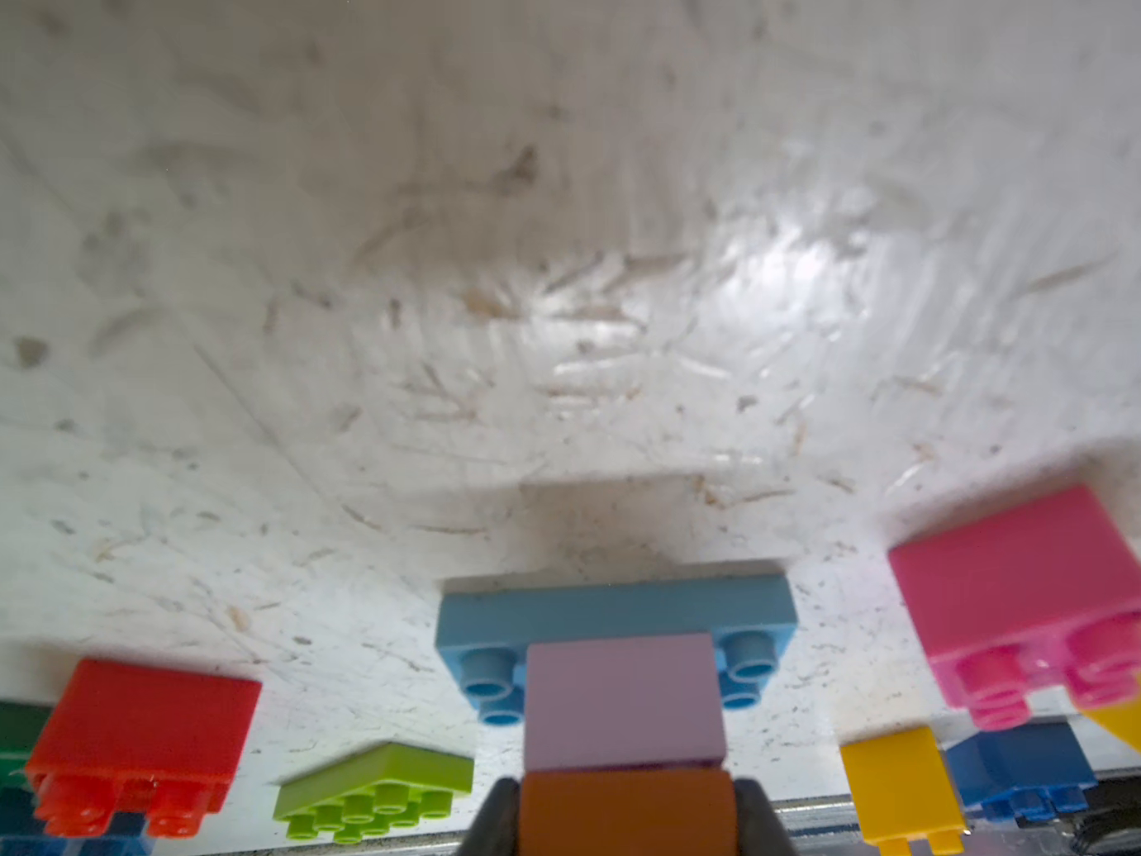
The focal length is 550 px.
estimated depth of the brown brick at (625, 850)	7.4 centimeters
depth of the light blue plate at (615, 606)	9.6 centimeters
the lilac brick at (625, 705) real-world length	3.0 centimeters
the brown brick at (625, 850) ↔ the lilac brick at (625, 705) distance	1.9 centimeters
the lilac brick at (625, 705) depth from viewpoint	8.6 centimeters
